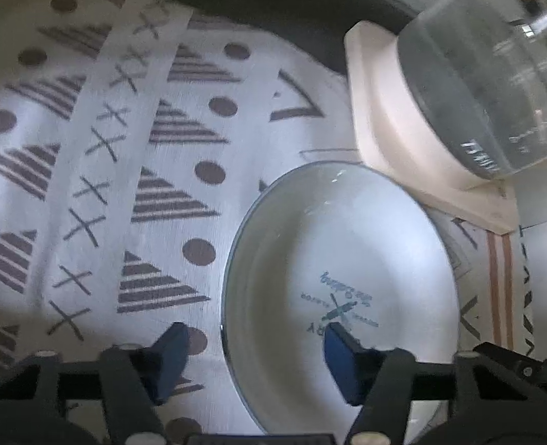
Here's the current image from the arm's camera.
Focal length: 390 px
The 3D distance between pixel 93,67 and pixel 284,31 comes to 15 centimetres.
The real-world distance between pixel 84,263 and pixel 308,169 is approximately 13 centimetres.
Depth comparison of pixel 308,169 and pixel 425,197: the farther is pixel 425,197.
